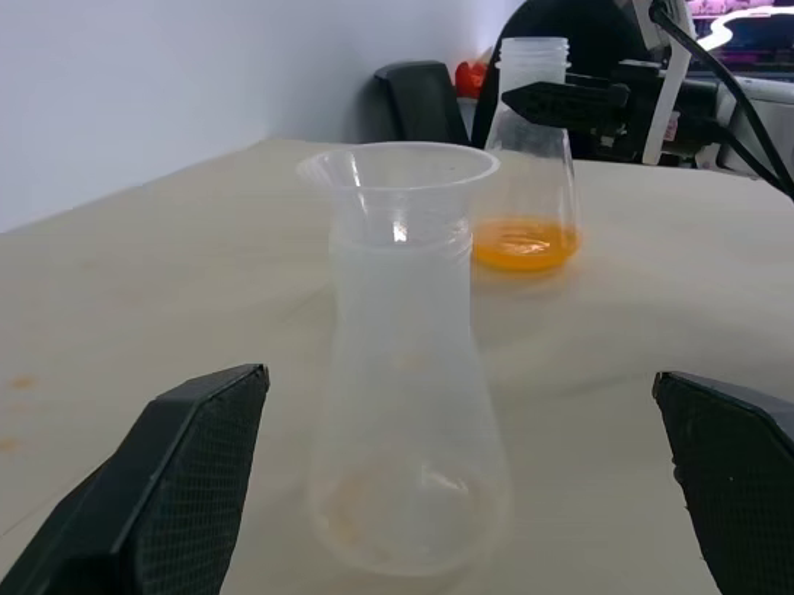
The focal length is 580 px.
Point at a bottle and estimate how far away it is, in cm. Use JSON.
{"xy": [527, 232], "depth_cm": 43.2}
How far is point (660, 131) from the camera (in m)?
0.33
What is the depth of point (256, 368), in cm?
9.6
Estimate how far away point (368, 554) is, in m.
0.23
